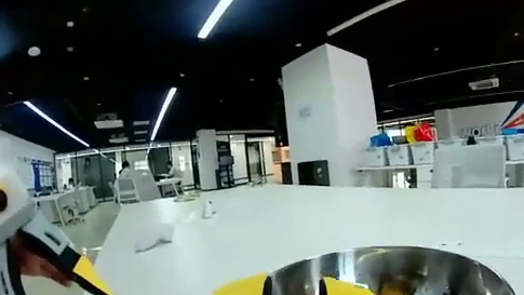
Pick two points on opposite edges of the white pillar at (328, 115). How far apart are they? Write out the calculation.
True span ≈ 142.8 cm
Opposite edges: (286, 120), (374, 111)
Span in pixels = √((374 - 286)² + (120 - 111)²) = 88 px
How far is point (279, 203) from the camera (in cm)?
100.0
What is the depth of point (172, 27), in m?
2.20
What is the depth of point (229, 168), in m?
6.15
